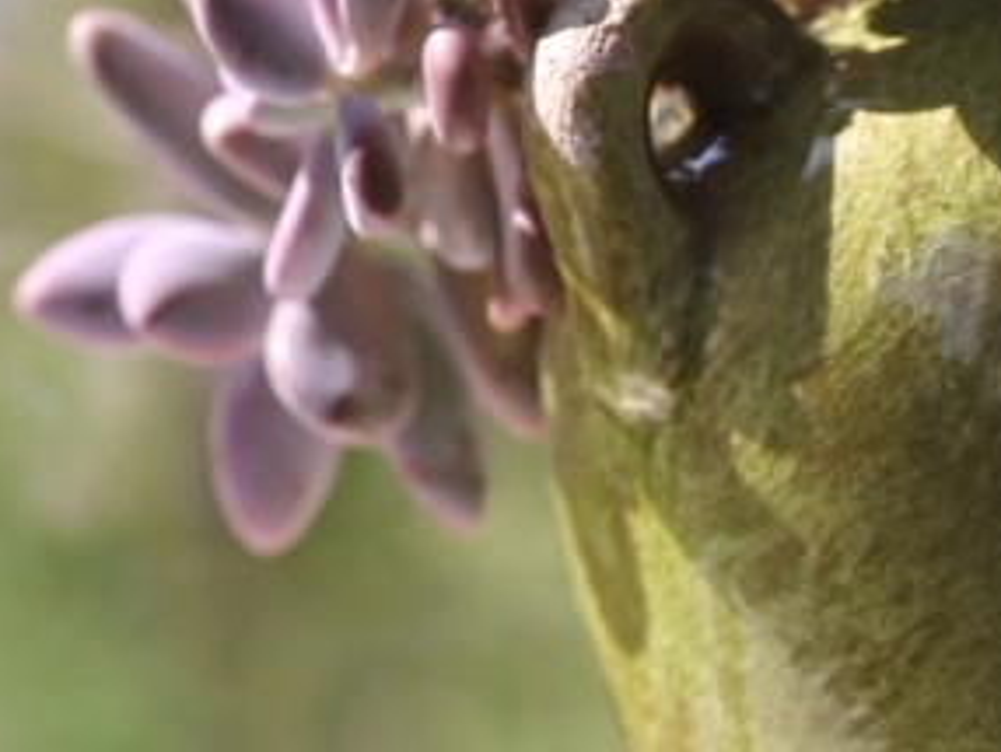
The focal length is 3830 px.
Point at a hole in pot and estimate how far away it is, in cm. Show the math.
Position in the image: (708, 106)
Opposite edges: (670, 187), (747, 33)
Span in the image = √((747 - 670)² + (187 - 33)²) = 172 px
Actual span ≈ 1.9 cm
Depth = focal length × actual span / span in the image = 3830 × 1.9 / 172 = 42.3 cm
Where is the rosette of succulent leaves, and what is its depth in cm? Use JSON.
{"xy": [327, 187], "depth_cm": 45.9}
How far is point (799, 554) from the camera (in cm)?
41.7
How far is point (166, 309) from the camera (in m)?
0.475
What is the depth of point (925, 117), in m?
0.418
